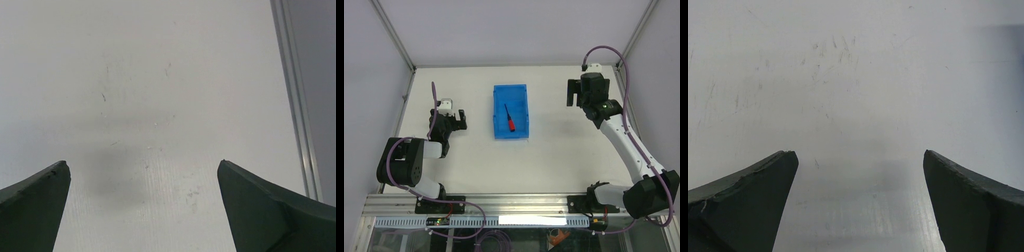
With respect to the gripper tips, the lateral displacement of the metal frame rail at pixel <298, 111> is 25 cm right.
